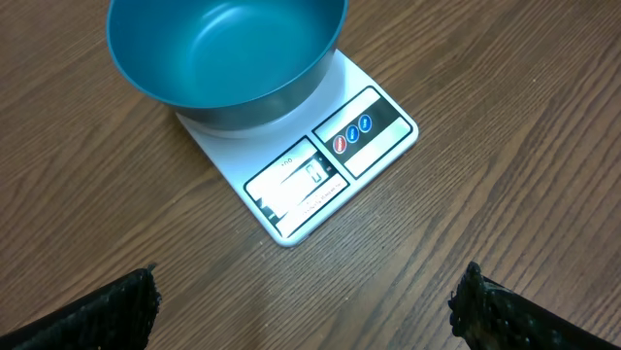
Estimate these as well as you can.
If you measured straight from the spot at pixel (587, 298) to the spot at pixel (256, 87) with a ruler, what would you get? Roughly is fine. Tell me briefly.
Roughly 30 cm.
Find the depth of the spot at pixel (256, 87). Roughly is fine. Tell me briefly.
Around 26 cm.
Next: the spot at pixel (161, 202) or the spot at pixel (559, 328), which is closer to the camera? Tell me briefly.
The spot at pixel (559, 328) is in front.
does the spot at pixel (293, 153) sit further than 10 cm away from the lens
yes
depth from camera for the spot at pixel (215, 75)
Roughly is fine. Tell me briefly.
Maybe 27 cm.
